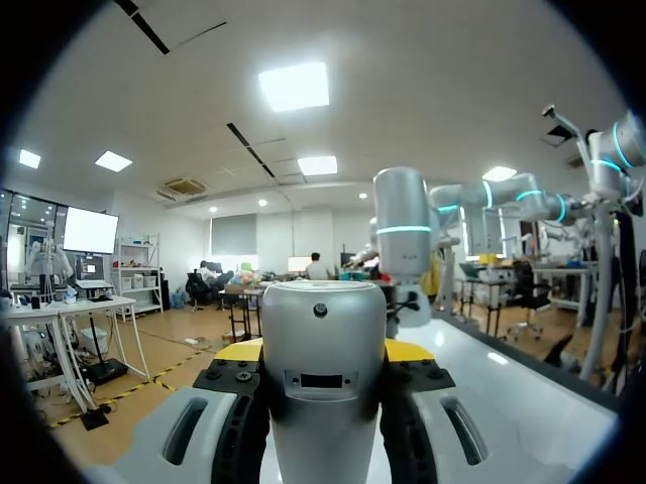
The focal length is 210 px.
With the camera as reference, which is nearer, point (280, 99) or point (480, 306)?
point (280, 99)

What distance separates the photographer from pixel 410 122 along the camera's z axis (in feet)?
7.116

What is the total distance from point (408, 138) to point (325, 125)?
117.4 cm

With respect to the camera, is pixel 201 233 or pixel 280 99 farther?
pixel 201 233

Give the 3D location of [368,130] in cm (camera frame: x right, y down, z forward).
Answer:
(52.3, -153.3, 241.0)

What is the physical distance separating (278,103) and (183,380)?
2760 mm

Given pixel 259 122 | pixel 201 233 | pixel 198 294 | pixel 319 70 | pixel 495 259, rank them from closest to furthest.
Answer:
pixel 319 70 < pixel 259 122 < pixel 495 259 < pixel 198 294 < pixel 201 233

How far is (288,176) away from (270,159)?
30.36 inches

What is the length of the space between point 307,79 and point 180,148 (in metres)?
1.983

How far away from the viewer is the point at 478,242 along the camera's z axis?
4048mm

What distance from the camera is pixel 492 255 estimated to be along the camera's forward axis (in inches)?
147.80

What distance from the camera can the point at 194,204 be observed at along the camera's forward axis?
4159 millimetres

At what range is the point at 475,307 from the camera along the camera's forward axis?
10.326 ft

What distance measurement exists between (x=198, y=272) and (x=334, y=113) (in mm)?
4786

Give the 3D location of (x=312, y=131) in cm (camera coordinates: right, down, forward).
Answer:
(-20.1, -149.9, 241.3)

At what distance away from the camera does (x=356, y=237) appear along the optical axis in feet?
16.591

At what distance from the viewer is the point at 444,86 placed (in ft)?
4.641

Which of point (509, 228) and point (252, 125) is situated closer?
point (252, 125)

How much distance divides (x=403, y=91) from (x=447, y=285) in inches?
84.77

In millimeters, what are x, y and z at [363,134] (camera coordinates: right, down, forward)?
(471, -1525, 2513)

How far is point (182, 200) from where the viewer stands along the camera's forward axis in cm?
402.7

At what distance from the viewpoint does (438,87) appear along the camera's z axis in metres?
1.454

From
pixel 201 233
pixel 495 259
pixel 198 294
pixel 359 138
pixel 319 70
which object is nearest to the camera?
pixel 319 70
